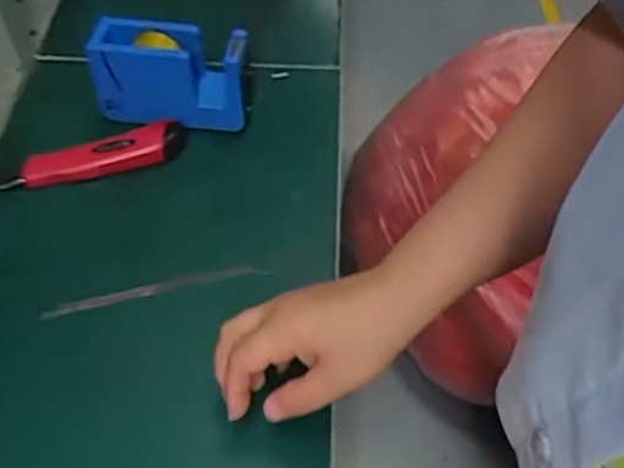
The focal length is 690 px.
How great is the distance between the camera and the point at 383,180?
48.90 inches

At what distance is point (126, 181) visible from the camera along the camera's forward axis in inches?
23.30

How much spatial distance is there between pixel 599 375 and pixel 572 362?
0.015 m

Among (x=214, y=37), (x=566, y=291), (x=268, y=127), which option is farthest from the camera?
(x=214, y=37)

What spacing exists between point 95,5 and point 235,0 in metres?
0.211

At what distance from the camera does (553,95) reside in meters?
0.388

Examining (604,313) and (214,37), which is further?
(214,37)

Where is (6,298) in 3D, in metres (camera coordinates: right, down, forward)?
(-0.238, 0.050, 0.545)

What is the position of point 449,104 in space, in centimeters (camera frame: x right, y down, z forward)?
(24.8, -23.4, 125.1)

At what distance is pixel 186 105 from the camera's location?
612mm

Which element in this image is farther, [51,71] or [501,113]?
[501,113]

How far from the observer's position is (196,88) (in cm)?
60.6

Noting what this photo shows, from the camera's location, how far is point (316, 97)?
66.6 centimetres

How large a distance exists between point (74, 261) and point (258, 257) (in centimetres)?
15.3

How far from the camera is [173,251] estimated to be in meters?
0.585

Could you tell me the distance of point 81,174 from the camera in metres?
0.593

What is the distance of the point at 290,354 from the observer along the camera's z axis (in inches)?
16.00

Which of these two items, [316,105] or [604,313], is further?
[316,105]

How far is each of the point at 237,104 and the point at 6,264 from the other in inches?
9.10

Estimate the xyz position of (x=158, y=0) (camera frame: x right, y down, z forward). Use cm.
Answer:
(-21.4, -32.6, 97.8)

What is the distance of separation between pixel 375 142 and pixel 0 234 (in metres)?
0.884

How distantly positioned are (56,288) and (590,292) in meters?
0.452

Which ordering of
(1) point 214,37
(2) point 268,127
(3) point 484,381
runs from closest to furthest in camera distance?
(2) point 268,127
(1) point 214,37
(3) point 484,381
